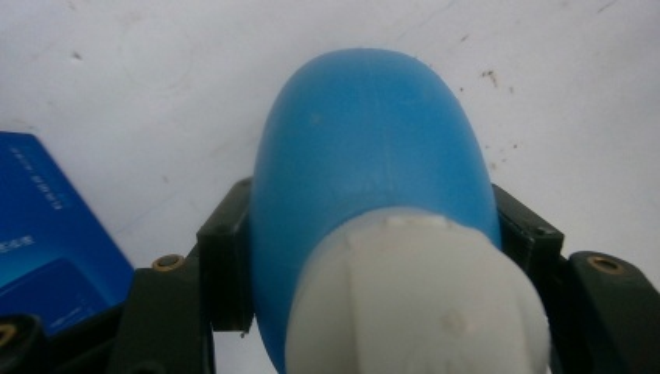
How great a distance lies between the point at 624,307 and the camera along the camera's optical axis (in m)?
0.062

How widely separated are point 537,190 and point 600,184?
5.0 centimetres

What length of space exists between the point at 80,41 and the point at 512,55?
1.001 feet

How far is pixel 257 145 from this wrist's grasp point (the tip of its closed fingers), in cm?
14.9

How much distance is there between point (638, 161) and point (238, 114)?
0.306m

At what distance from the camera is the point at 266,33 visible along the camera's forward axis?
9.25 inches

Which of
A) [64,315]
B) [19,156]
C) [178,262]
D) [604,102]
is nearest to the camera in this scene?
[178,262]

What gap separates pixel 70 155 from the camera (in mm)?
238

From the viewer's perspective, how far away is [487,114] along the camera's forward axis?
0.818ft

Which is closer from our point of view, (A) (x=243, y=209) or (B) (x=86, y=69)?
(A) (x=243, y=209)

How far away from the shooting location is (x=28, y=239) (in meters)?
0.183

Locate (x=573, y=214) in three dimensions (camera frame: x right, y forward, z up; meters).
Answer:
(0.190, 0.262, -0.021)

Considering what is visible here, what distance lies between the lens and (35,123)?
0.769 ft

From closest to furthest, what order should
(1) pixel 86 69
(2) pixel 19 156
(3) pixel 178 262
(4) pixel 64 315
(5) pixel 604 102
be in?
(3) pixel 178 262 → (4) pixel 64 315 → (2) pixel 19 156 → (1) pixel 86 69 → (5) pixel 604 102

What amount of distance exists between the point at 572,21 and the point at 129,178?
340 mm

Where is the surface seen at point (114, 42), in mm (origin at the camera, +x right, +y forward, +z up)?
(-149, 231, 99)

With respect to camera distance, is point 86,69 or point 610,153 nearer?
point 86,69

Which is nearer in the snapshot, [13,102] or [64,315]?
[64,315]

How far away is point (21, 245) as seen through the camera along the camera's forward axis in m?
0.176

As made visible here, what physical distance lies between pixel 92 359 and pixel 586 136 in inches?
12.41

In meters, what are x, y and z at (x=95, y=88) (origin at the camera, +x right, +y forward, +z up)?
(-0.164, 0.234, 0.069)

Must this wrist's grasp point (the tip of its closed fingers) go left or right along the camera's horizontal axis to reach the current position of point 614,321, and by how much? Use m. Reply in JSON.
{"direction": "right", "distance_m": 0.040}

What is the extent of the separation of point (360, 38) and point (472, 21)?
82mm

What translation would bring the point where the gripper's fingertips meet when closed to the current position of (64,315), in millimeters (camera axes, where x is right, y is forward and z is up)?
(-150, 63, -60)

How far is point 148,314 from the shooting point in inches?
2.39

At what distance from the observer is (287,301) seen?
0.075 m

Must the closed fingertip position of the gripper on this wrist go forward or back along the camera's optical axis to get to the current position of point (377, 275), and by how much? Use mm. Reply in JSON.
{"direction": "back", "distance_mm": 58}
